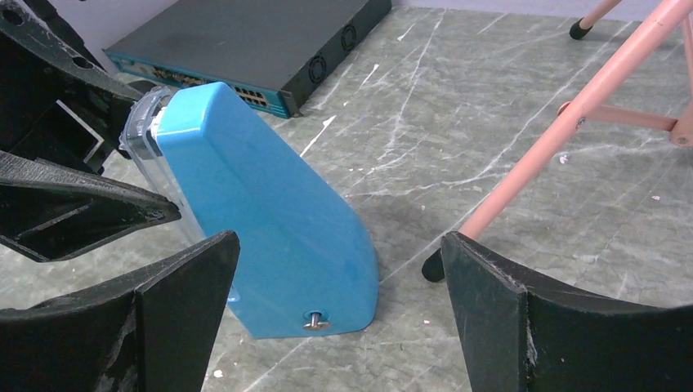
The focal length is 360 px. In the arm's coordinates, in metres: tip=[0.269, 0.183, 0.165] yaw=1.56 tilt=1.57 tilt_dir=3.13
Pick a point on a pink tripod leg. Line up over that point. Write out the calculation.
Pink tripod leg: pixel (665, 18)
Spot straight below the gripper: (392, 349)
Offset right in the picture ≈ 0.164 m
Offset up in the picture ≈ 0.092 m
Picture right, in the arm's axes = (cos(yaw), sin(yaw)) = (cos(1.56), sin(1.56)) = (0.011, 1.000)
Picture up, in the arm's axes = (-sin(yaw), cos(yaw)) = (-1.000, 0.011)
Move = offset right · picture right + offset up · picture up = 0.164 · (0.011, 1.000) + 0.092 · (-1.000, 0.011) = (-0.090, 0.165) m
Goal = tip + move = (0.269, 0.183) + (-0.090, 0.165) = (0.179, 0.348) m
Length of the move = √((-0.090)² + 0.165²) = 0.188 m
Already lined up (within 0.02 m)? 0.188 ≥ 0.02, so no
